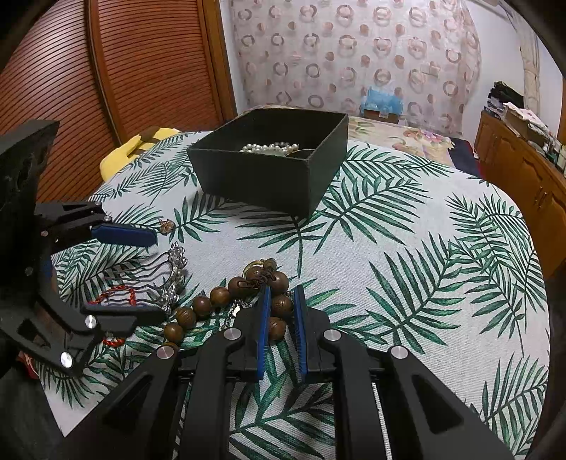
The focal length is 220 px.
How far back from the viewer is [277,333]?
11.6cm

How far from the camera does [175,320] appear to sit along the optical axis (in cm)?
13.2

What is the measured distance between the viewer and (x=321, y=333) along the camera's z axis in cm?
8.1

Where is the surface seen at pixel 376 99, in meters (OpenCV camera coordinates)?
(0.831, -1.216, 1.490)

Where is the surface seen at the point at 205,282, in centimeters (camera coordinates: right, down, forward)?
(-5.6, 3.2, 15.2)

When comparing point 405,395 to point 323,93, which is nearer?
point 405,395

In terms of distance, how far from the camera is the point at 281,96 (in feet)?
6.060

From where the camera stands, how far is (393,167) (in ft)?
0.744

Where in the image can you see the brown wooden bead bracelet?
(219,295)

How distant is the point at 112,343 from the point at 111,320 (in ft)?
0.203

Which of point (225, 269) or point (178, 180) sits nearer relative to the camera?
point (225, 269)

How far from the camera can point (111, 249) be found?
18.9 centimetres

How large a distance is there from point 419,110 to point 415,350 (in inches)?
82.62

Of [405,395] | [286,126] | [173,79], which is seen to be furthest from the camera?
[173,79]

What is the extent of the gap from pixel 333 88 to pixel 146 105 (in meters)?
1.602

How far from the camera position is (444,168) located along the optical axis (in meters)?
0.218

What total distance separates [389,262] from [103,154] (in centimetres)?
104.4

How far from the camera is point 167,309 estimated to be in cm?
13.4
